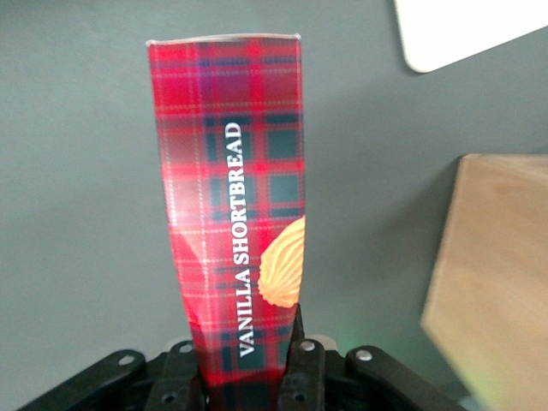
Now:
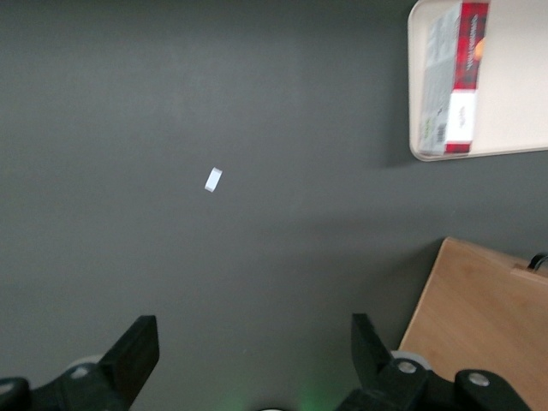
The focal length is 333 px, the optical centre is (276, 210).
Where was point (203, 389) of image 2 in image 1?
hidden
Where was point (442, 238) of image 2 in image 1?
[458, 157]
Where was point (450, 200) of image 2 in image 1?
[464, 112]
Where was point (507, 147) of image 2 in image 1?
[523, 27]
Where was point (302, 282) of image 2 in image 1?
[320, 248]
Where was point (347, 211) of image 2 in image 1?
[350, 158]
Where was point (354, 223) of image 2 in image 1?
[360, 169]
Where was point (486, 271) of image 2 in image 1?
[528, 188]
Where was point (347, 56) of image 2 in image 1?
out of view
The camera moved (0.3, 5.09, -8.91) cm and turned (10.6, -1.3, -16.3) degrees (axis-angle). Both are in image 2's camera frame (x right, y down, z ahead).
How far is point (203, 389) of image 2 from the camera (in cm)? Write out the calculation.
Same point in image 1: hidden, so can't triangulate
Depth ~ 69.8 cm
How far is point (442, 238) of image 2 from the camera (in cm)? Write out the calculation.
Same point in image 1: (458, 157)
Lens distortion: small
Without the rotation = (458, 157) rotated by (-10.6, 1.3, 16.3) degrees = (467, 273)
Disparity in y = 273 - 238 = 35 px
Pixels from centre = 273 - 210 = 63 px
Depth = (focal length * move down - pixels from centre * move ahead) / disparity = (333 * 5.09 - 63 * (-8.91)) / 35 = (1694.97 - (-561.33)) / 35 = 2256.3 / 35 = 64.5 cm
